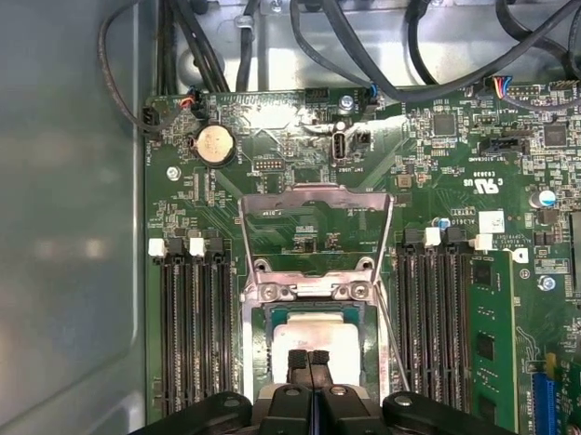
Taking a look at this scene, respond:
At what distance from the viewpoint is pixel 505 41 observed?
212mm

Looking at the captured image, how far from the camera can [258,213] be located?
7.64 inches

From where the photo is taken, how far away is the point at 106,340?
0.16 meters

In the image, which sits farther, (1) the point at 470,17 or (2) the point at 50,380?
(1) the point at 470,17

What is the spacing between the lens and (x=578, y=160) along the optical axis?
194 millimetres

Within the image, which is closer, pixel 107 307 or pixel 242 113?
pixel 107 307

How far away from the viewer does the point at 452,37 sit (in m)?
0.21

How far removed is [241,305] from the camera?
19.3cm

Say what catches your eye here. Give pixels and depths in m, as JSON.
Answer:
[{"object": "cover", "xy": [314, 194], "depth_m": 0.141}, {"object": "cpu", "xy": [345, 342], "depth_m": 0.182}, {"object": "coin battery", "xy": [214, 145], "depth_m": 0.194}, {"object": "green board", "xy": [439, 181], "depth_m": 0.195}]

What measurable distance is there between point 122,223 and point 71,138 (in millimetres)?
53

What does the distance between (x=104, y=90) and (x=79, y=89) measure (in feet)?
0.07

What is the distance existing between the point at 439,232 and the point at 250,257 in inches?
3.63

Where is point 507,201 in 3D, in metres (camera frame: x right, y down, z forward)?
(0.114, -0.009, 0.194)

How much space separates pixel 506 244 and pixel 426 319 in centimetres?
5.8

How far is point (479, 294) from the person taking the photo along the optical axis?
0.18 meters

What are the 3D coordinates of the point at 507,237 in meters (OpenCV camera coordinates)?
(0.114, 0.010, 0.192)

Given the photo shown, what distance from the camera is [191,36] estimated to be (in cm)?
21.4
